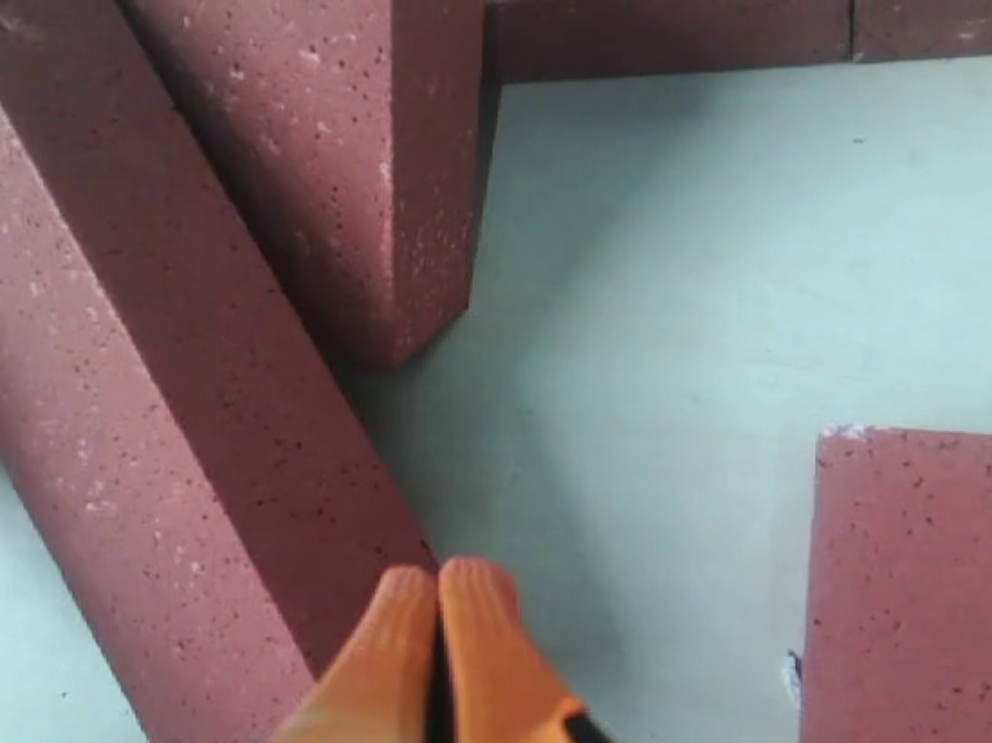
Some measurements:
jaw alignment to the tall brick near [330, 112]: Left 29 millimetres, up 59 millimetres
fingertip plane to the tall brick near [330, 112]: 153 millimetres
